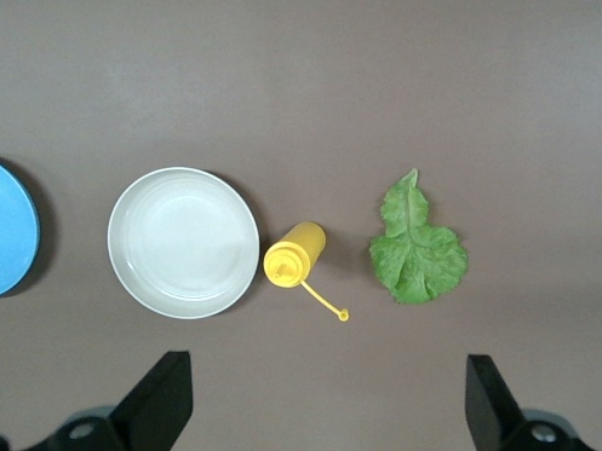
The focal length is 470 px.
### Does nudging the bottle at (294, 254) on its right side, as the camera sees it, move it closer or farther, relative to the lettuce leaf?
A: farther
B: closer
A: farther

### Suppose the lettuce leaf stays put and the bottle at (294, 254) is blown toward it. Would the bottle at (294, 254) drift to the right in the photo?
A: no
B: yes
B: yes

